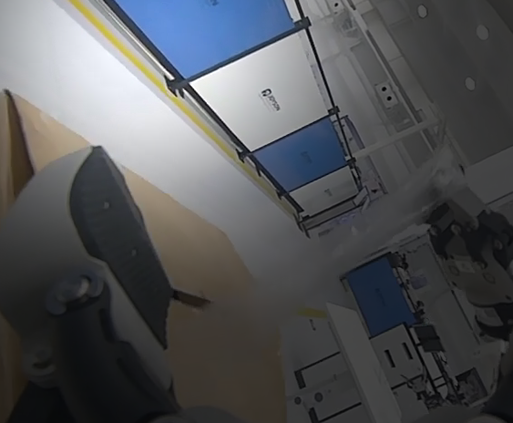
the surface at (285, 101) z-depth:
3.98 m.
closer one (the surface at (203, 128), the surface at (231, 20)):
The surface at (231, 20).
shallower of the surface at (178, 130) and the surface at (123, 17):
The surface at (123, 17).
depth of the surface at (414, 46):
9.64 m.
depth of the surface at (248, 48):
3.21 m.
